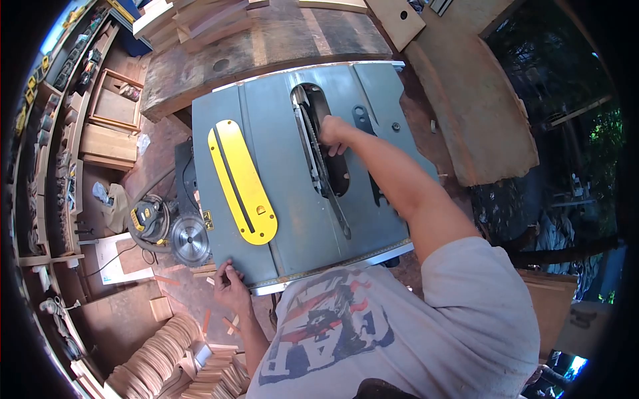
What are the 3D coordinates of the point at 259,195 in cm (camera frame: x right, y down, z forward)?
(-13.9, 0.0, 46.5)

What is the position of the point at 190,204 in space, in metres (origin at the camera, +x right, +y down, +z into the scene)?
(-0.566, 0.038, 0.769)

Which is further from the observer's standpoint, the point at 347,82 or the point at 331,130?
the point at 347,82

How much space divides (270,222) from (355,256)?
235 mm

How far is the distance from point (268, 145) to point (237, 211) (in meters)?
0.184

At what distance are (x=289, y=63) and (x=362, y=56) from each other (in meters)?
0.267

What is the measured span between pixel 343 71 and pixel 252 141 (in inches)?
14.03

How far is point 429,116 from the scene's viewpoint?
154.4cm

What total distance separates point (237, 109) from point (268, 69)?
7.67 inches

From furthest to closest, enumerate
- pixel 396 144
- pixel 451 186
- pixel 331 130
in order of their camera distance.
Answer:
pixel 451 186 → pixel 396 144 → pixel 331 130

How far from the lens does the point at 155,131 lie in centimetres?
124.6

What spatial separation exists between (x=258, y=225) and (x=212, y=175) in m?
0.173

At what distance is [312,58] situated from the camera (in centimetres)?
57.7

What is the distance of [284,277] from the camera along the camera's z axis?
48.3 centimetres

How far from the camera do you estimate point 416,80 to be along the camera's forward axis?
5.125 ft

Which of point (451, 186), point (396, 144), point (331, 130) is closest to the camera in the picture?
point (331, 130)

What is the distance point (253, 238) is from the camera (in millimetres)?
457

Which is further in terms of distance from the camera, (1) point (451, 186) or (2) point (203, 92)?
(1) point (451, 186)

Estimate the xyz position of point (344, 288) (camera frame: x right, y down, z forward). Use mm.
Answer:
(44, 161, 329)

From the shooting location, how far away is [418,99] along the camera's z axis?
5.038 ft

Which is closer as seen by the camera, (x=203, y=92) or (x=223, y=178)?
(x=223, y=178)

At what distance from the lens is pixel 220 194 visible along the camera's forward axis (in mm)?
458

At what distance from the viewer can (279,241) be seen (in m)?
0.476
